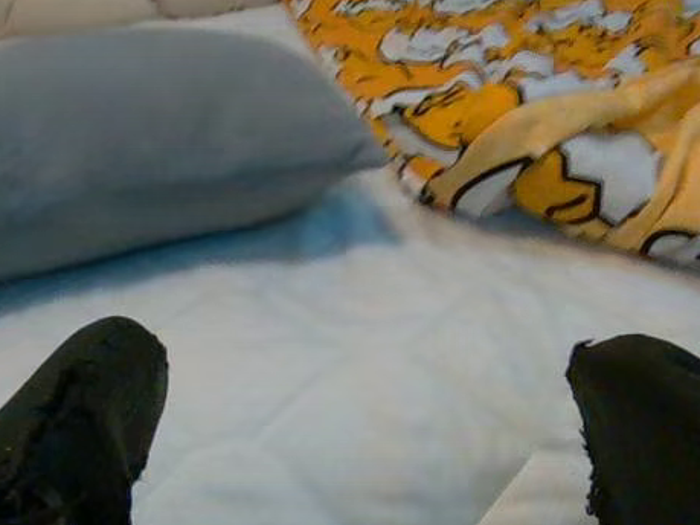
The pillow seen at (63, 151) closer than 6 inches to the lens? Write 1 for yes and 0 for no.
0
camera to point (558, 330) distance pls
Round it.
Approximately 15 inches.
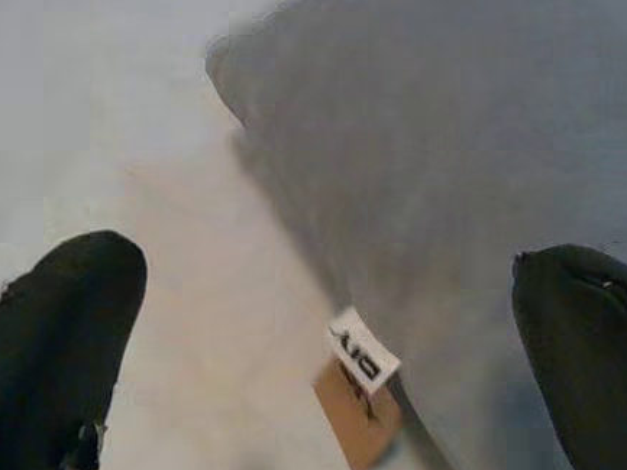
Point (378, 100) closer than 4 inches to the lens? Write 1 for yes and 0 for no.
0
camera to the small paper tag seen at (362, 378) distance pls
Round it.
Approximately 8 inches.
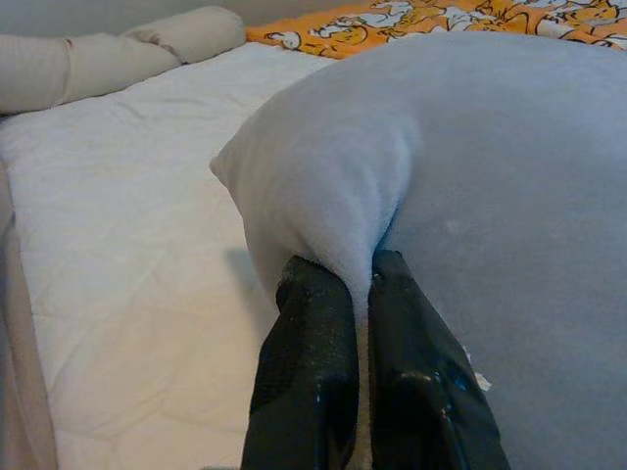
Point (604, 272) closer than 7 inches to the lens? Write 1 for yes and 0 for no.
1
camera to the grey fabric seen at (490, 175) distance pls
Round it.
Approximately 4 inches.
